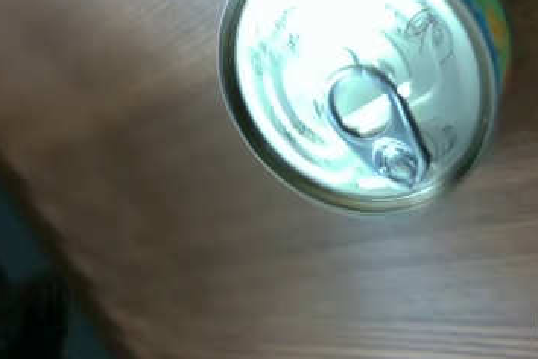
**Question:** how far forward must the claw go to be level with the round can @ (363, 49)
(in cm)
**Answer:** 4.5 centimetres.

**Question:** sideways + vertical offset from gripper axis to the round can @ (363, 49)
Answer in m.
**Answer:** 0.014 metres to the right and 0.034 metres up.

